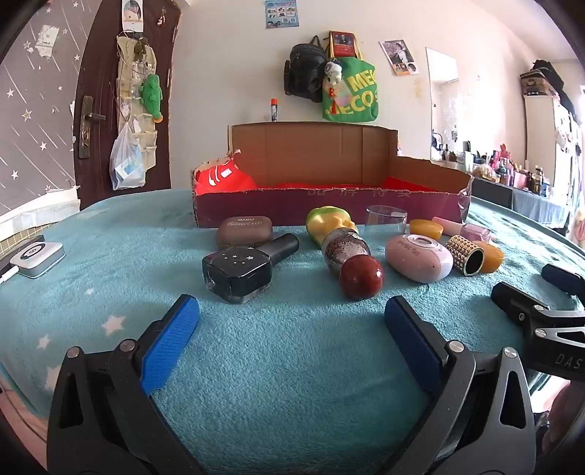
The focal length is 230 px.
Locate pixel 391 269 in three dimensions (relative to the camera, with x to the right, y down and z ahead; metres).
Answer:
(0.074, 0.026, 0.152)

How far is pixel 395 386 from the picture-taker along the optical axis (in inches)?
2.57

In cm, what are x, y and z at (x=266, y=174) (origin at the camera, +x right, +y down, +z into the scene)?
(-5.1, -12.4, 46.6)

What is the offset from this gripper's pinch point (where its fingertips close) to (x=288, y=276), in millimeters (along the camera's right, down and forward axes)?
(-1, -6, 17)

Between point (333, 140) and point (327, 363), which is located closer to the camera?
point (327, 363)

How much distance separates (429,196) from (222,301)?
0.24 m

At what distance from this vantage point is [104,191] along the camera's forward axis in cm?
71.2

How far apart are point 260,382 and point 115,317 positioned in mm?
91

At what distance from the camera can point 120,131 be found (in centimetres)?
73.4

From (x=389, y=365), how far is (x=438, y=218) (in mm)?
217

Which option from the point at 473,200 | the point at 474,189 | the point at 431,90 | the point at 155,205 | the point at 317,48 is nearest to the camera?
the point at 155,205

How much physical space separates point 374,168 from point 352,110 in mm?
784

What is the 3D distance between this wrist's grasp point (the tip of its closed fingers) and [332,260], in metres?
0.03

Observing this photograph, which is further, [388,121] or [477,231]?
[388,121]

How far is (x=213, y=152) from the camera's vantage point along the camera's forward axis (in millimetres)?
1279

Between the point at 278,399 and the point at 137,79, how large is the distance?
51.66 inches

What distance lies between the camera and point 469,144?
1189mm

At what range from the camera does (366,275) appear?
11.4 centimetres

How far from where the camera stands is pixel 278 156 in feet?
1.49

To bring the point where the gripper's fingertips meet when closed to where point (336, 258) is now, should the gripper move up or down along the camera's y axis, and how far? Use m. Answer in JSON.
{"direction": "up", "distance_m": 0.019}

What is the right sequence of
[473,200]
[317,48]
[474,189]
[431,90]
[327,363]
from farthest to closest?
1. [431,90]
2. [474,189]
3. [317,48]
4. [473,200]
5. [327,363]

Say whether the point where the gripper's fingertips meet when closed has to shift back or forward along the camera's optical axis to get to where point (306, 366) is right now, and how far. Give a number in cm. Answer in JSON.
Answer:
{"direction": "back", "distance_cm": 5.1}

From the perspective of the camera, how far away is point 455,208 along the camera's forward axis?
242 mm

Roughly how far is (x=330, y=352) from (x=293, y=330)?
0.02 metres

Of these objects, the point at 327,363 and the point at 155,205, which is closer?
the point at 327,363

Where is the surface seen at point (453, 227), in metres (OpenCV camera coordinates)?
(0.184, -0.007, 0.207)

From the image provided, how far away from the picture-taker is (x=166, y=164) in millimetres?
1254
